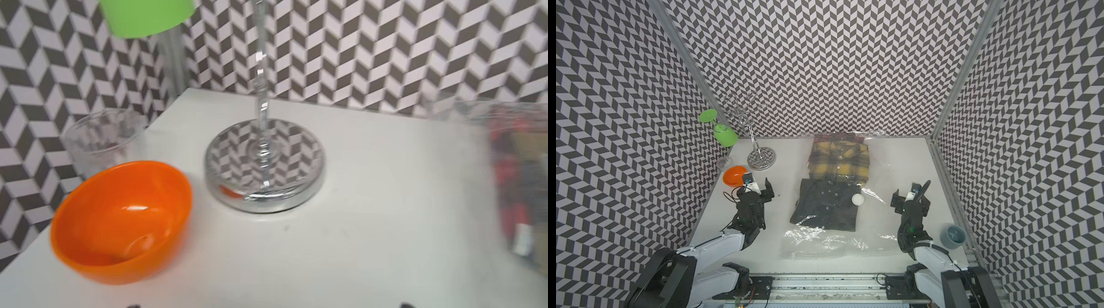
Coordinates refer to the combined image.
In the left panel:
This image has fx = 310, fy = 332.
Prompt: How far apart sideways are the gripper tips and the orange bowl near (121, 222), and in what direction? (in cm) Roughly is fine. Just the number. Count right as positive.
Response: -13

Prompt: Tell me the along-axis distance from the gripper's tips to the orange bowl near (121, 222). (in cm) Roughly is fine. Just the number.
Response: 20

